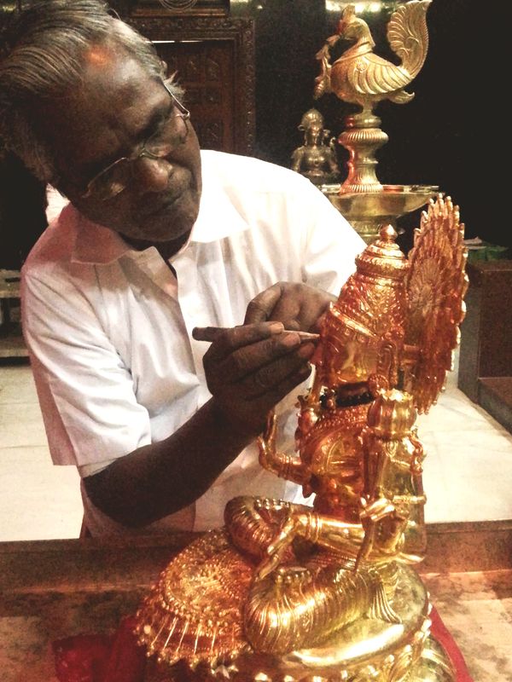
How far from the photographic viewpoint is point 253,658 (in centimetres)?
80

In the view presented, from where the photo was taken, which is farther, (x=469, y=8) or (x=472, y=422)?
(x=469, y=8)

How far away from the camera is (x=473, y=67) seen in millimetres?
4590

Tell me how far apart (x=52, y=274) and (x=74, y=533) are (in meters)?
1.69

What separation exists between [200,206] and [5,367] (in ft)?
12.6

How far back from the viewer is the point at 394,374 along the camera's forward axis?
2.82 feet

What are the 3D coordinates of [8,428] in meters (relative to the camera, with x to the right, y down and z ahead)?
(-1.34, 0.47, 3.58)

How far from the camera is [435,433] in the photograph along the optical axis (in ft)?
10.9

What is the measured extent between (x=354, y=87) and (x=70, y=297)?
216 centimetres

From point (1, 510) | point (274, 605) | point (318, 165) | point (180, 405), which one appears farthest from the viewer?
point (318, 165)

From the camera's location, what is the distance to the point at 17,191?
4.67 meters

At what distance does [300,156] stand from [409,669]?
3828 millimetres

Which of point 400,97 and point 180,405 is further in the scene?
point 400,97

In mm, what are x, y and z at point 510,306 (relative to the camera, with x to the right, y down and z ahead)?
(1318, -179, 3430)

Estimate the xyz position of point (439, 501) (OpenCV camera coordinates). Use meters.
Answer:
(0.75, 0.66, 2.70)

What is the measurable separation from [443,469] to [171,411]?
2.01 meters

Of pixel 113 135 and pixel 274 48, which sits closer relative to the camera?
pixel 113 135

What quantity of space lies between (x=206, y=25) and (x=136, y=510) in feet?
13.3

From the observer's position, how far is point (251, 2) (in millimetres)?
4441

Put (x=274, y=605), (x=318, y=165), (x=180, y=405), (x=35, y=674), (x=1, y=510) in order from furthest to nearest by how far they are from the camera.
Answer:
(x=318, y=165)
(x=1, y=510)
(x=180, y=405)
(x=35, y=674)
(x=274, y=605)

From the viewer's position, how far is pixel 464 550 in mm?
1202

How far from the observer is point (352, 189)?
309 cm

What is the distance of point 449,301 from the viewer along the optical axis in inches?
32.2
